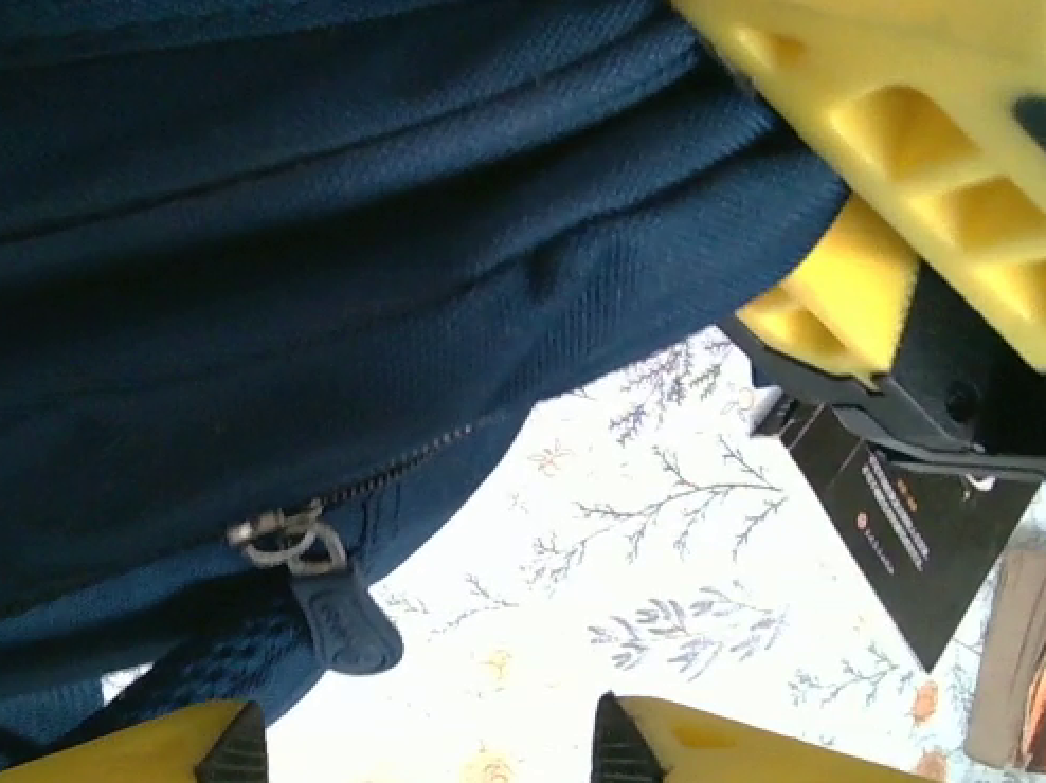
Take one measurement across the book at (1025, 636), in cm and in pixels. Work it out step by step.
Actual size ≈ 10.4 cm
Opposite edges: (1025, 551), (1025, 769)
Apparent size = 769 - 551 = 218 px
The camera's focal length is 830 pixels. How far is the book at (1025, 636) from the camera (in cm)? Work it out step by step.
Depth = focal length · actual size / apparent size = 830 · 10.4 / 218 = 39.6 cm
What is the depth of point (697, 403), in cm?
30.6
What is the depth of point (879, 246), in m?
0.11
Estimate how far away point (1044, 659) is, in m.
0.39
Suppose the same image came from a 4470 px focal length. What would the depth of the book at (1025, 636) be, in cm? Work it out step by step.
Depth = focal length · actual size / apparent size = 4470 · 10.4 / 218 = 213.2 cm
